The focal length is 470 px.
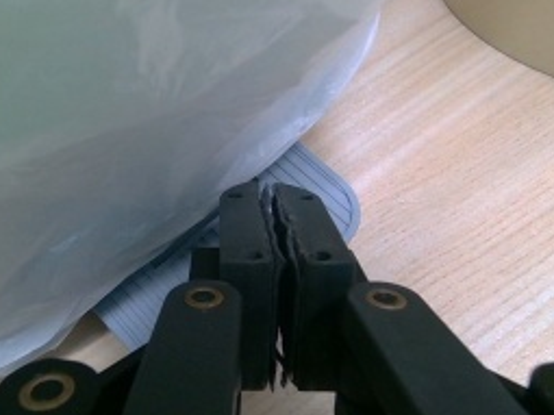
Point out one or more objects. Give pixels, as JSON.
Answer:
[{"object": "bag", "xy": [5, 129]}]

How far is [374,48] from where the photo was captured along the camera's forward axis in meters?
0.17

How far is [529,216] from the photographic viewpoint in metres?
0.14

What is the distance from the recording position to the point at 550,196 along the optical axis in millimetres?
141

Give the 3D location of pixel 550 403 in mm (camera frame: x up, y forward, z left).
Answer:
(-21, 53, -29)

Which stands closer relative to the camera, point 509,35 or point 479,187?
point 479,187

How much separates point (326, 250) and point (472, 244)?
2.79 inches

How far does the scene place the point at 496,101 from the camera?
0.529ft

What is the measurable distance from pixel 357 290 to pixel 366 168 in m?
0.08

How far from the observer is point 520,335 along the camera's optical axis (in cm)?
11.9

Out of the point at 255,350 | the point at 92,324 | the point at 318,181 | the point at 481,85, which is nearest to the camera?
the point at 255,350

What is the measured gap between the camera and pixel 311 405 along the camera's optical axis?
0.352ft

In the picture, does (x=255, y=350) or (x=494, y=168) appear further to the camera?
(x=494, y=168)

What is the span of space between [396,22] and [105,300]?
0.15 meters

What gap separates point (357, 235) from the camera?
0.13m

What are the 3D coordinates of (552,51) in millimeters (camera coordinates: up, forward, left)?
(51, 163, -89)

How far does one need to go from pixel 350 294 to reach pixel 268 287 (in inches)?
0.50

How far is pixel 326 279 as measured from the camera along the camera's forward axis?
0.238 ft
